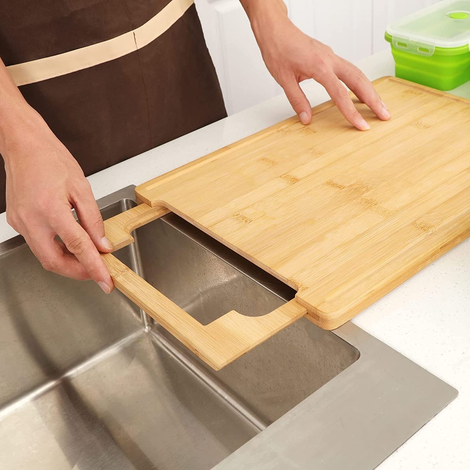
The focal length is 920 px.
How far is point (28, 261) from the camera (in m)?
1.092
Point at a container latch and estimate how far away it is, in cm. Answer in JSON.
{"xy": [413, 46], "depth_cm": 127.4}
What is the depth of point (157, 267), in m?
1.168
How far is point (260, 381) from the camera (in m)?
1.017
